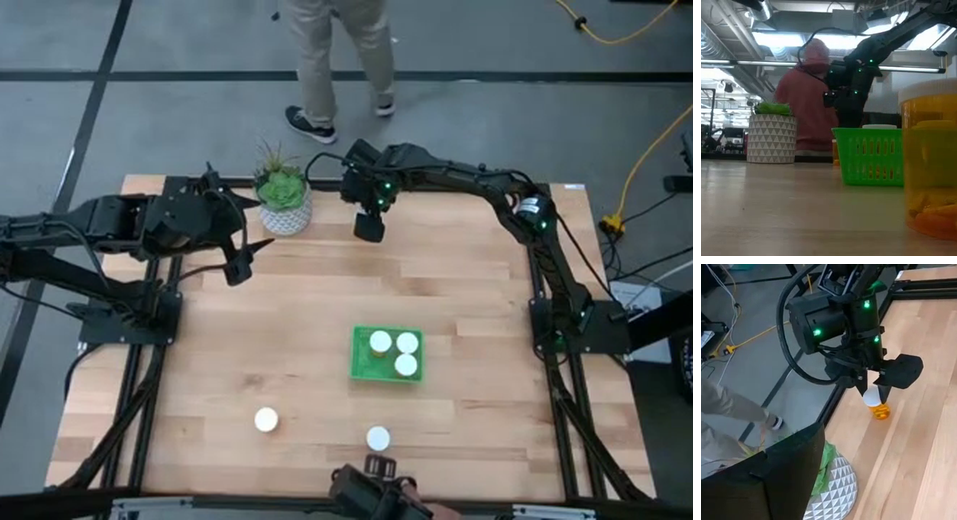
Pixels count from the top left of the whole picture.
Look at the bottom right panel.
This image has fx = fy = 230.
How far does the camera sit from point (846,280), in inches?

12.3

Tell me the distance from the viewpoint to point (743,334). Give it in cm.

307.4

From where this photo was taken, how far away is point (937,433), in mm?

419

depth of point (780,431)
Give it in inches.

72.3

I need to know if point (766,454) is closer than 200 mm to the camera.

yep

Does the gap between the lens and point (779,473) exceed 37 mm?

yep

